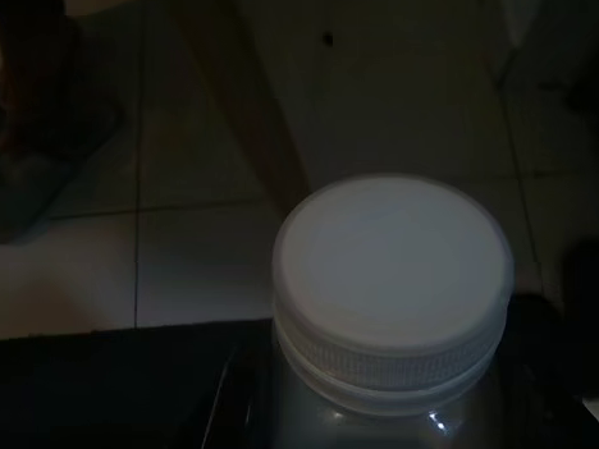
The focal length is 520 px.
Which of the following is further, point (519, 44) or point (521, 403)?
point (519, 44)

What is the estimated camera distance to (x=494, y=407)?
81mm

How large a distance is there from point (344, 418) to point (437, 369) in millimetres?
16

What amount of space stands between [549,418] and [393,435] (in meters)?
0.022

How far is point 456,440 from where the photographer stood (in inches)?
2.99

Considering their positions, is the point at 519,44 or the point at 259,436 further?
the point at 519,44

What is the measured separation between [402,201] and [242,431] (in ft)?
0.136

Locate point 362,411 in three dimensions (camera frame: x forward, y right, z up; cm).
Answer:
(7.0, 0.9, -2.6)

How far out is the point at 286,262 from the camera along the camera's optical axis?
7.3 centimetres

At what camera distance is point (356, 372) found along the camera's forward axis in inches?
2.61

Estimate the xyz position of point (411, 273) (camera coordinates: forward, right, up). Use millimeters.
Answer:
(71, 15, -7)

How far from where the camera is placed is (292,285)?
0.070 m

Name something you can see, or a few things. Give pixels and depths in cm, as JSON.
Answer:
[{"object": "white lid", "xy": [391, 262], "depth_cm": 7.2}]

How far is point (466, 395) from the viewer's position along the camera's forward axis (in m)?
0.075

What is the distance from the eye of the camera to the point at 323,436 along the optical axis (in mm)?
75

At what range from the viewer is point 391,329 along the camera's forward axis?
0.065m
